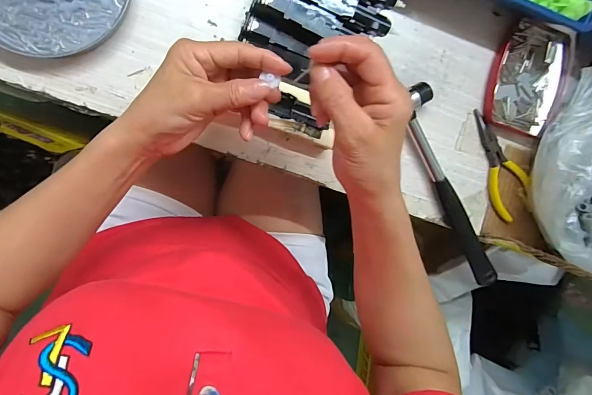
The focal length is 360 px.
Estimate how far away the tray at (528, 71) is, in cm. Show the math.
Opposite edges: (549, 25), (513, 131)
Actual size ≈ 12.6 cm
Apparent size = √((549 − 513)² + (131 − 25)²) = 112 px
Distance from the camera = focal length × actual size ÷ apparent size = 360 × 12.6 ÷ 112 = 40.5 cm
